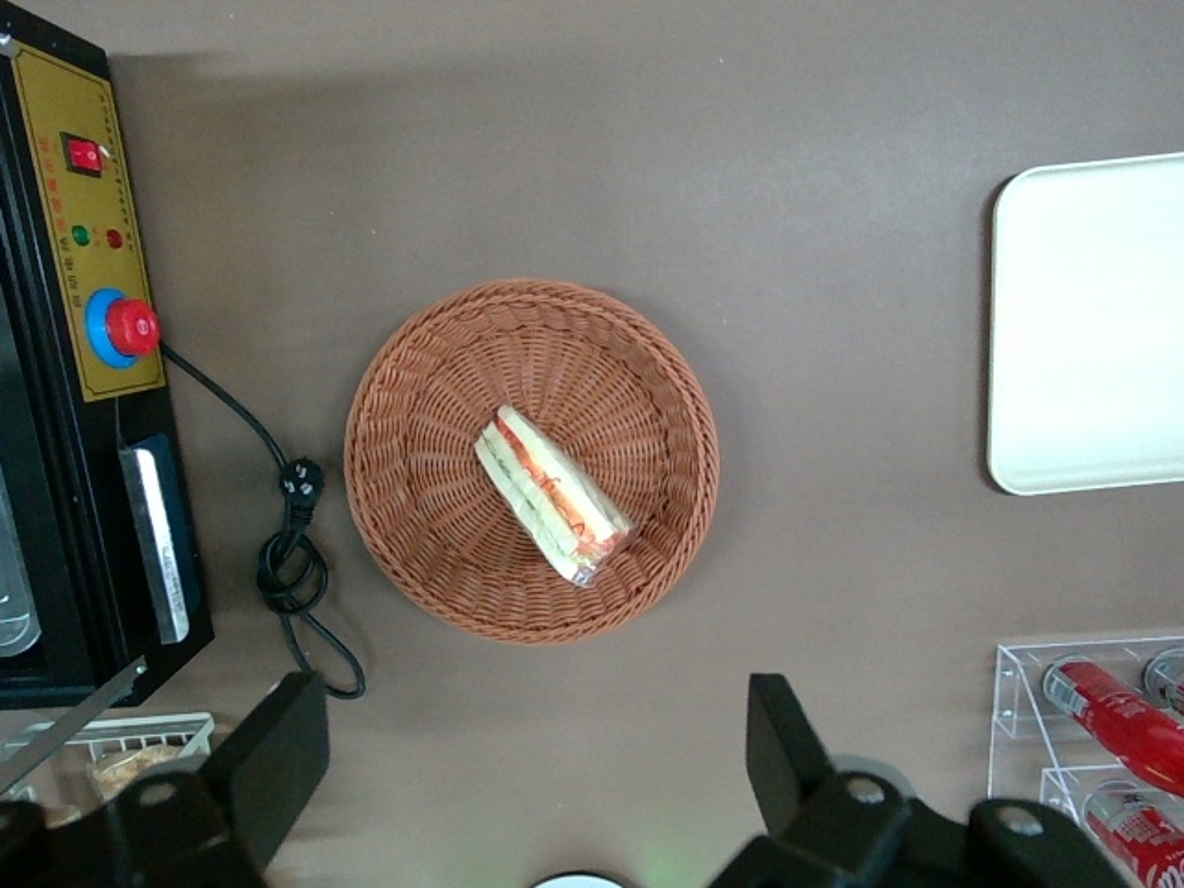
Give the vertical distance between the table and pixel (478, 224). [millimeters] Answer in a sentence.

Relative to the table, the height of pixel (478, 224) is 0 millimetres.

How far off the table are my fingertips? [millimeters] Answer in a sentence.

The tool tip's height over the table is 451 millimetres.

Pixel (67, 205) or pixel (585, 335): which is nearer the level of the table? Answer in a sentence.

The one that's lower is pixel (585, 335).

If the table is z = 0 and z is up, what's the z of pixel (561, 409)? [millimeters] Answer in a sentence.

Measured up from the table, pixel (561, 409) is at 16 millimetres.

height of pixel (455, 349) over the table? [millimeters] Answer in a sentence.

Relative to the table, the height of pixel (455, 349) is 18 millimetres.

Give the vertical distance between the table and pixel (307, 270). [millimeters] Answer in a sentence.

Pixel (307, 270) is 0 millimetres above the table.

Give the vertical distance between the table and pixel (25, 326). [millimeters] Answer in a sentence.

Measured up from the table, pixel (25, 326) is at 140 millimetres.

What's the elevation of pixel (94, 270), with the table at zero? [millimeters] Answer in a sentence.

Relative to the table, the height of pixel (94, 270) is 80 millimetres.

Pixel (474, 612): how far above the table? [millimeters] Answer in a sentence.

Measured up from the table, pixel (474, 612) is at 46 millimetres.

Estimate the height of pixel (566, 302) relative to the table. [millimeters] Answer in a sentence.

Pixel (566, 302) is 60 millimetres above the table.

